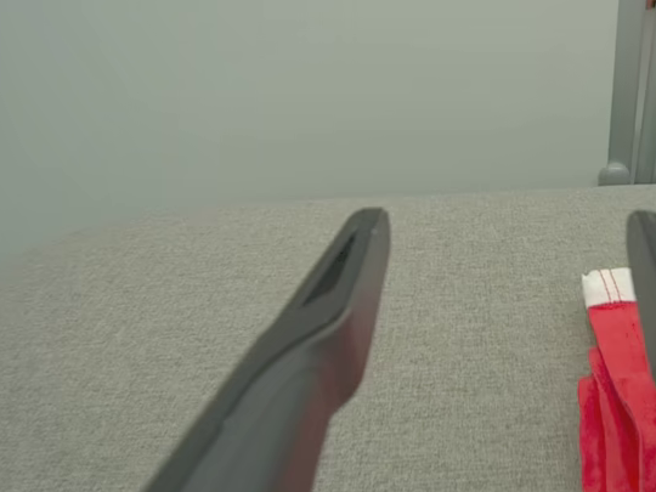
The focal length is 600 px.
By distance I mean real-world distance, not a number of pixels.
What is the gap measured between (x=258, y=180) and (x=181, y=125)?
0.109 metres

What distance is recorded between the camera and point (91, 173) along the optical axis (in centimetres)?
83.2

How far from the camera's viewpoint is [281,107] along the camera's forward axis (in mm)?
731

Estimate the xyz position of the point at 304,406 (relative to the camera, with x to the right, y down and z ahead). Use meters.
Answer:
(-0.002, 0.019, 0.076)

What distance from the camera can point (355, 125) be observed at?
2.382ft

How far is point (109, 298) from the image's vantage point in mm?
387

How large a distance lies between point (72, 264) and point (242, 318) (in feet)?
0.515

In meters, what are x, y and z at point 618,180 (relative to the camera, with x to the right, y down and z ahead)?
(0.361, -0.081, 0.685)

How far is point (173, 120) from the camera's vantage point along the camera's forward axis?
76.8 cm

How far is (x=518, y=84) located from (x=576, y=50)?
7.7 centimetres

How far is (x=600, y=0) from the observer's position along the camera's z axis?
582mm

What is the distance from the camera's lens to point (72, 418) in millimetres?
307

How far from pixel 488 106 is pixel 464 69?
5.4 cm

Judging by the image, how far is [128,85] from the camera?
2.473 feet

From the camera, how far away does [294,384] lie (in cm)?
7.5

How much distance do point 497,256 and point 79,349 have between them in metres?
0.227

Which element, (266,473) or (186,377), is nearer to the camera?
(266,473)

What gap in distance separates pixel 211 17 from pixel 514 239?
1.574 feet

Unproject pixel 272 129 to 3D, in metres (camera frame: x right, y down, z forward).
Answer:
(-0.064, -0.142, 0.750)

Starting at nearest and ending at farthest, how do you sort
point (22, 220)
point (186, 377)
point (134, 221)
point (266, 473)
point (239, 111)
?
1. point (266, 473)
2. point (186, 377)
3. point (134, 221)
4. point (239, 111)
5. point (22, 220)

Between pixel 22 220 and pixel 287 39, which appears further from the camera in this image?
pixel 22 220

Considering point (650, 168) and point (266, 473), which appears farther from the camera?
point (650, 168)

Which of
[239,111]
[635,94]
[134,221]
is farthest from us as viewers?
[239,111]
